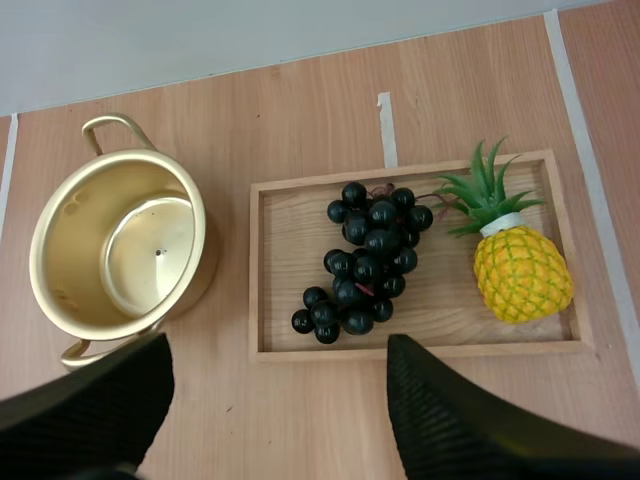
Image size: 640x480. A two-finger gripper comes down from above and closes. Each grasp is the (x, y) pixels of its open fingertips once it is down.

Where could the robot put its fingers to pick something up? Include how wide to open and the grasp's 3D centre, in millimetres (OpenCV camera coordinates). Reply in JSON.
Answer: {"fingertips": [[327, 242], [428, 277]], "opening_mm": 83, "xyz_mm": [42, 12, 301]}

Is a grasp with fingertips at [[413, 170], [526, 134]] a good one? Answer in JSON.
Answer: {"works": false, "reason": "off_balance"}

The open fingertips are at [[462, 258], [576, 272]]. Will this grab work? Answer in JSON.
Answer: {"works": true}

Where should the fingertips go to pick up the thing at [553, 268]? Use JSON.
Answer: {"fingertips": [[454, 263], [555, 228]]}

